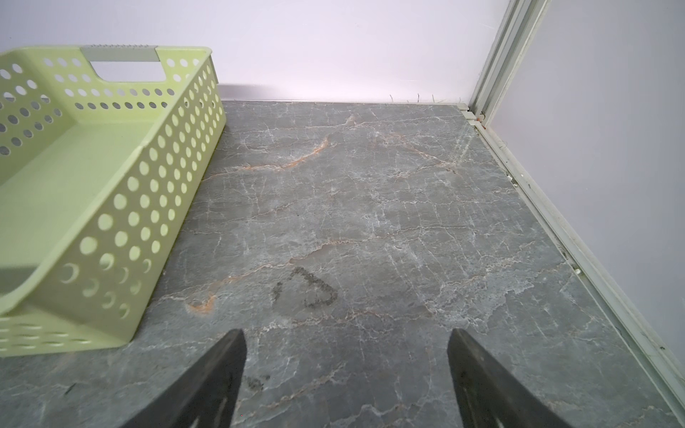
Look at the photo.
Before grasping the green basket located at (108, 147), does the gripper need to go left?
yep
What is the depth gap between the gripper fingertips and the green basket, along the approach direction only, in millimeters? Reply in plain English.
Counting only the direction the gripper points, the green basket is ahead of the jaw tips by 222 millimeters.
